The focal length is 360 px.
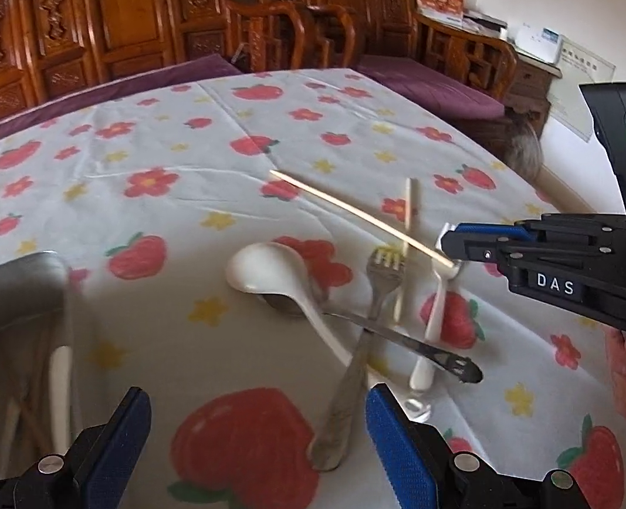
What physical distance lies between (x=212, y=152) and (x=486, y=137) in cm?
104.6

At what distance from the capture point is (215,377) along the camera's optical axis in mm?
194

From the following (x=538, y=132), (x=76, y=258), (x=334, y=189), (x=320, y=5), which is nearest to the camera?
(x=76, y=258)

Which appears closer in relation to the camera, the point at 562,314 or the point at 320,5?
the point at 562,314

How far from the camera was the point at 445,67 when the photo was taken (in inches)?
49.58

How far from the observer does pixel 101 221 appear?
282mm

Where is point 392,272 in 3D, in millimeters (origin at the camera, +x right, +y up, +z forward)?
(59, -12, 262)

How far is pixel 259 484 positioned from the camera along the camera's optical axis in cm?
15.3

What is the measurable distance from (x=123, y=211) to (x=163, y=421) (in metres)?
0.203

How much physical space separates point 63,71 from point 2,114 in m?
0.256

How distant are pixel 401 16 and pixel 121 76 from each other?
1.154 meters

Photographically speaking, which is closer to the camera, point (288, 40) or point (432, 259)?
point (432, 259)

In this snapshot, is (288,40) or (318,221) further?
(288,40)

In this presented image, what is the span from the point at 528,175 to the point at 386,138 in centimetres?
149.9

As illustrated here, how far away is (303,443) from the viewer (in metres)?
0.172

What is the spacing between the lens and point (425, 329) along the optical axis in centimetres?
23.7

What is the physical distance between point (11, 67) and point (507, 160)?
200.5cm

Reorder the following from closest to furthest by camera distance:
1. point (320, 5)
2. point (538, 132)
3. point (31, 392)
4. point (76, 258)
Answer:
point (31, 392), point (76, 258), point (320, 5), point (538, 132)

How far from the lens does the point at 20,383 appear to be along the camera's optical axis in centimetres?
16.3

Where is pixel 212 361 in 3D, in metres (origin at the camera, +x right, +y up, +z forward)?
(-0.059, -0.063, 0.201)

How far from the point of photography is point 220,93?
522 millimetres

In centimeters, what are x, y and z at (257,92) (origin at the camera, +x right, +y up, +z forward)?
(-8.1, 26.2, 53.4)

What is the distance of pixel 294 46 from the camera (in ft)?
2.516
